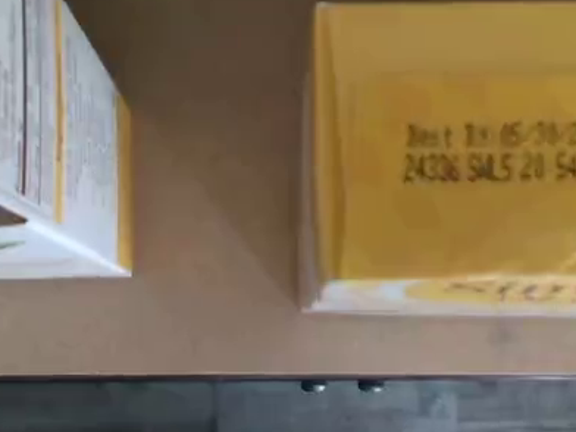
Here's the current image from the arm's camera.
What's the depth of the spot at (440, 121) in this frame? A rough figure will do. Write numbers in words.

five inches

Which is farther away in this picture, the spot at (538, 318) or the spot at (90, 203)?

the spot at (538, 318)

The spot at (262, 284) is how far from the camera? A rough figure will do. Write numbers in words.

ten inches

Compute the depth of the spot at (253, 429) in camera coordinates. A rough figure will do. Write numbers in words.

thirty-eight inches

How far is the spot at (415, 363) from me, looking through this camera? A rough figure will do. Write numbers in words.

ten inches

What's the distance from my viewpoint to the spot at (453, 60)? A rough figure will do. Write numbers in words.

five inches

Work out how far the spot at (440, 121) is from the spot at (538, 318). A rough figure will do. Write numbers in words.

six inches

Give the 3D distance separating the spot at (90, 203) and the spot at (415, 363). A rough figure will do. Write numbers in words.

four inches

